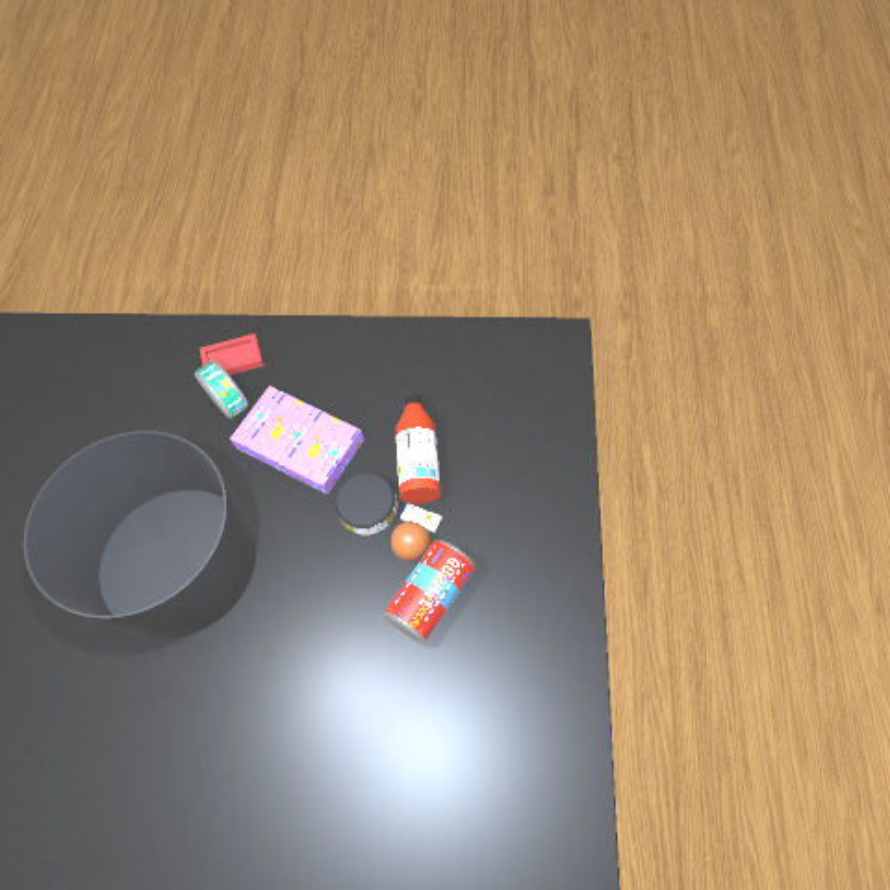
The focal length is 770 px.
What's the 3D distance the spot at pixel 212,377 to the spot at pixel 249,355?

11.7 cm

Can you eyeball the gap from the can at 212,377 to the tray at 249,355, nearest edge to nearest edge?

1.3 cm

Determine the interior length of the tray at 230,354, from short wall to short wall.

7.1 cm

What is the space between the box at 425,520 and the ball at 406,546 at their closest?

0.9 cm

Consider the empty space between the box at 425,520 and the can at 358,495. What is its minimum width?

0.9 cm

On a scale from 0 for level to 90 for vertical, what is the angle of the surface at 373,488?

1 deg

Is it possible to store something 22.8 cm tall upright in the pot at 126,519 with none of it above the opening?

nope

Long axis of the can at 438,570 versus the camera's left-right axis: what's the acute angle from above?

56 deg

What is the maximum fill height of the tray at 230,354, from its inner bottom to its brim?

0.9 cm

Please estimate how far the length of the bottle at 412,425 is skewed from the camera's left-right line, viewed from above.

85 deg

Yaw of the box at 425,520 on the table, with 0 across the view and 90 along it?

24 deg

